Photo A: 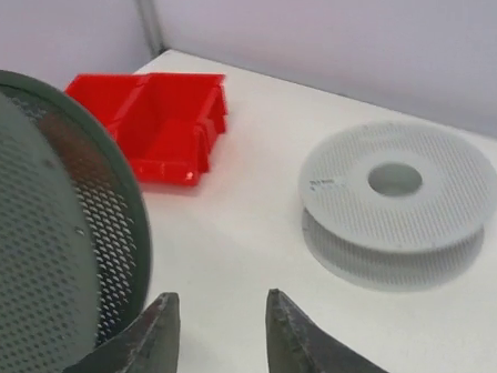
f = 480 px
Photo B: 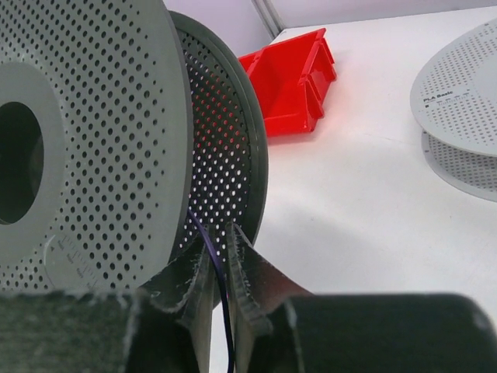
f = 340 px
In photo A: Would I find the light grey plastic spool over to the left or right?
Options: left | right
right
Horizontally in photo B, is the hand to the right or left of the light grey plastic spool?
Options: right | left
right
